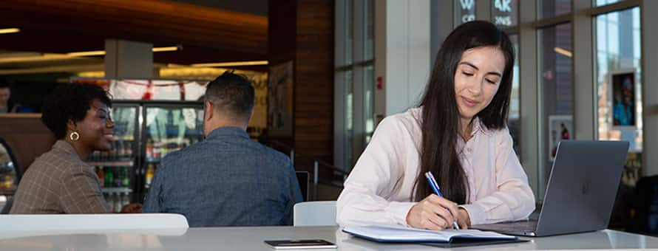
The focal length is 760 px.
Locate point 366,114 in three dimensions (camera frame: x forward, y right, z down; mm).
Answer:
(10594, 521, -150)

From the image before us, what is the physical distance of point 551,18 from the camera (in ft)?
22.8

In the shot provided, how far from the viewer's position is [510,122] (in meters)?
7.54

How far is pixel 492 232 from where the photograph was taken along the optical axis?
5.76ft

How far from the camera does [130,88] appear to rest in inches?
296

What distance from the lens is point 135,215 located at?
6.33ft

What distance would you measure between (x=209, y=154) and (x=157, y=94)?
5.06m

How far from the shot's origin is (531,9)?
284 inches

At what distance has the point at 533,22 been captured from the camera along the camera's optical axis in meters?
7.21

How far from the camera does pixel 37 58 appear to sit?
18297mm

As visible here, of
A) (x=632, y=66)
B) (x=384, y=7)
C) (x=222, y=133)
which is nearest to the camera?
(x=222, y=133)

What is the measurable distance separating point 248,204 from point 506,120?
914 millimetres

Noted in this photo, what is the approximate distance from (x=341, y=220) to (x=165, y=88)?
5.79 metres

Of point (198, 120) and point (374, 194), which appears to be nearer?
point (374, 194)

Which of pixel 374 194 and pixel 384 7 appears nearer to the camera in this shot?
pixel 374 194

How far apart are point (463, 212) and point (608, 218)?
1.20 ft

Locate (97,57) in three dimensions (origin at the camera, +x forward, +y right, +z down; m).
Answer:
(16.80, -5.13, -1.50)

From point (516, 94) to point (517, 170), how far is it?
531 cm

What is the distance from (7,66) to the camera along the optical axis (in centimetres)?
2009

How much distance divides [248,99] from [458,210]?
1.32 m

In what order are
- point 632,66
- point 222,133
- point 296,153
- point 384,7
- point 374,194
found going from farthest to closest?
point 296,153 → point 384,7 → point 632,66 → point 222,133 → point 374,194

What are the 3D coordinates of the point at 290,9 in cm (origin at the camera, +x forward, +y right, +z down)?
(1141, -58, -174)
